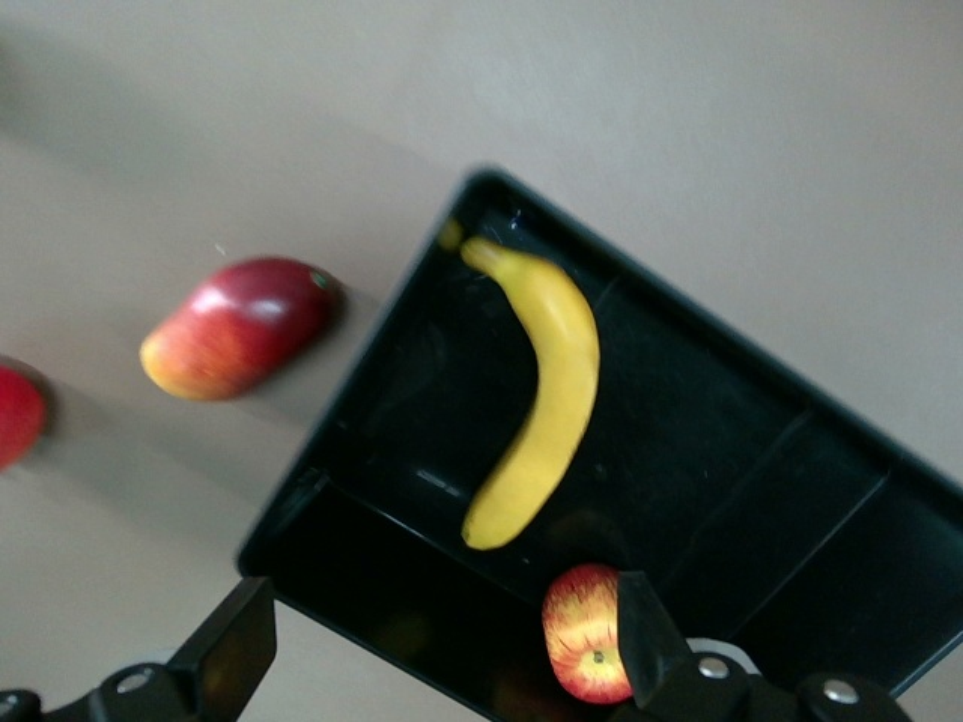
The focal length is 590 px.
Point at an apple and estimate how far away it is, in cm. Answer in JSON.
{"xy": [589, 656], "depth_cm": 34.3}
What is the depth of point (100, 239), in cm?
35.8
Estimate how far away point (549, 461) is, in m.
0.333
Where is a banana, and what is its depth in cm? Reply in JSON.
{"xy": [542, 384], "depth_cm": 32.4}
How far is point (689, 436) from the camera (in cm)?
36.5
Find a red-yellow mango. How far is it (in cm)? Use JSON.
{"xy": [239, 322], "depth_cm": 30.9}
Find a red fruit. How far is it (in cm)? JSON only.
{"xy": [17, 414], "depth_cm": 35.5}
